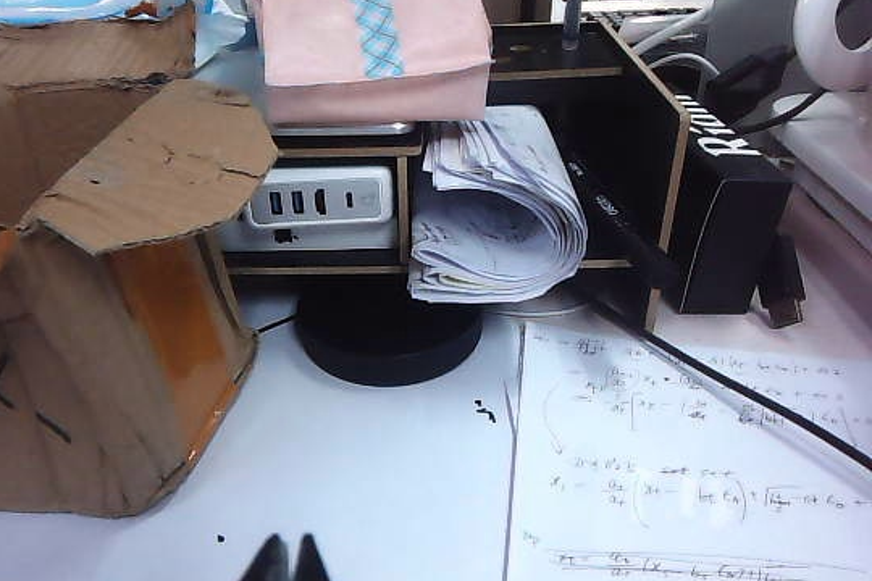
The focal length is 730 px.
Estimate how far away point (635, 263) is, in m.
0.355
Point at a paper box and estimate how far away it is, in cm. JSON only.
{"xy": [49, 349], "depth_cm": 25.6}
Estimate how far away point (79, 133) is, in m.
0.320
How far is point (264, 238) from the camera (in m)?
0.391
